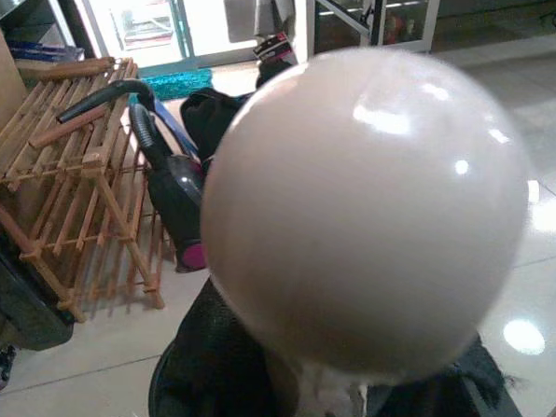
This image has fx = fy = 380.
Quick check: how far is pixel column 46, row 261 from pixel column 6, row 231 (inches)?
Around 5.5 inches, point to point.
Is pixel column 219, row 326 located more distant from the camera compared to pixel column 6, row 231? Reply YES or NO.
NO
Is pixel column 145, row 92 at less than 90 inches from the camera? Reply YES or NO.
YES
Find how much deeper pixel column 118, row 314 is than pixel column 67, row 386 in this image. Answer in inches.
By about 5.0 inches.
